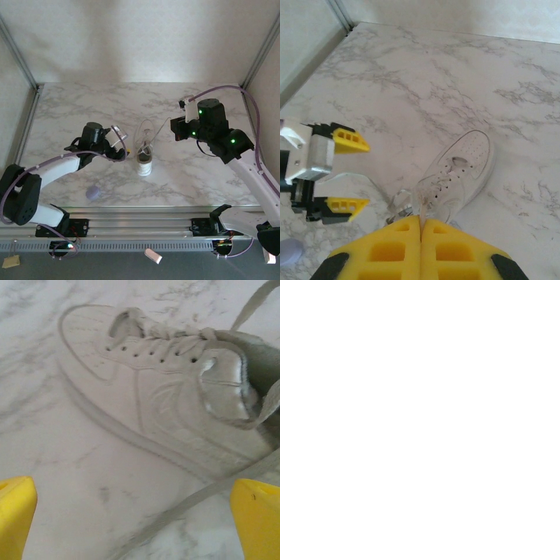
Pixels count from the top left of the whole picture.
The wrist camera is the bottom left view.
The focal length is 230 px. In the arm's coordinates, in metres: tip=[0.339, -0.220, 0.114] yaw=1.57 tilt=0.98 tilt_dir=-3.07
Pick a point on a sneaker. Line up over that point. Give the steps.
Sneaker: pixel (167, 409)
Going straight down, the gripper lands at: (145, 510)
Gap right in the picture ≈ 0.018 m
Gap up in the picture ≈ 0.058 m
Picture right, in the arm's axes = (cos(yaw), sin(yaw)) = (cos(1.57), sin(1.57)) = (0.001, 1.000)
Picture up, in the arm's axes = (-sin(yaw), cos(yaw)) = (-1.000, 0.001)
Move = gap right × picture right + gap up × picture up = 0.018 × (0.001, 1.000) + 0.058 × (-1.000, 0.001) = (-0.058, 0.018) m
New position = tip + move = (0.339, -0.220) + (-0.058, 0.018) = (0.281, -0.202) m
Length of the move = √((-0.058)² + 0.018²) = 0.061 m
Lined up before the move (within 0.02 m)? 0.061 ≥ 0.02, so no
